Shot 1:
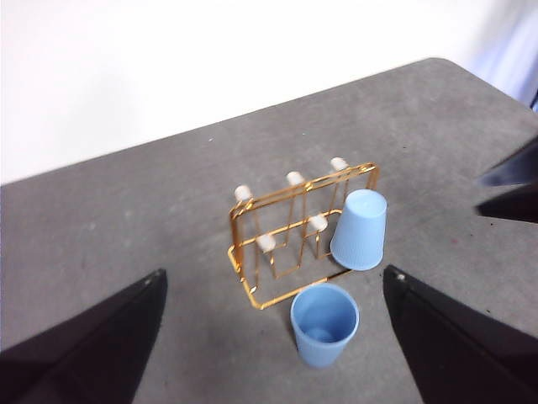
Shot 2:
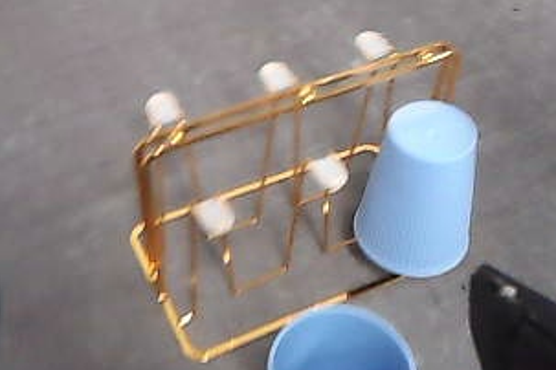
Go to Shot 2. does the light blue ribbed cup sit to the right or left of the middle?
right
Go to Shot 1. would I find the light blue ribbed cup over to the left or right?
right
